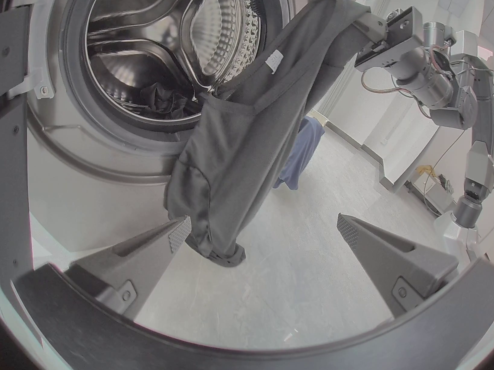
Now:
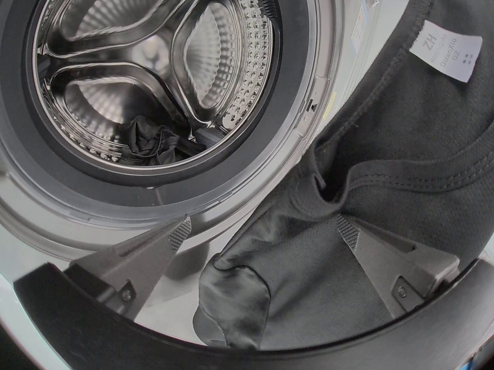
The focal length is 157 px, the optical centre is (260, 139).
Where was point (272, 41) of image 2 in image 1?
[260, 30]
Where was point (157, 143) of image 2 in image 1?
[170, 104]
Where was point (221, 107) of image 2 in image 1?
[220, 74]
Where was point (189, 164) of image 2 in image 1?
[195, 118]
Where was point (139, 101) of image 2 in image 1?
[153, 70]
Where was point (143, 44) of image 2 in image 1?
[156, 23]
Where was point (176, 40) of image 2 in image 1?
[184, 18]
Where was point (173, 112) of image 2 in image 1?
[180, 78]
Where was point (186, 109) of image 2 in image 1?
[190, 75]
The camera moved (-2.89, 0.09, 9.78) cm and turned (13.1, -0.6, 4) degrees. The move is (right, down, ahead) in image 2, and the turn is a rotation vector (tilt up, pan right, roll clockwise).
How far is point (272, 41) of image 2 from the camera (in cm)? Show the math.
Match in image 1: (260, 30)
Lens distortion: too large to triangulate
Depth by eye ≈ 21.8 cm
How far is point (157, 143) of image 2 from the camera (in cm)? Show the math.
Match in image 1: (170, 104)
Lens distortion: too large to triangulate
Depth by eye ≈ 24.5 cm
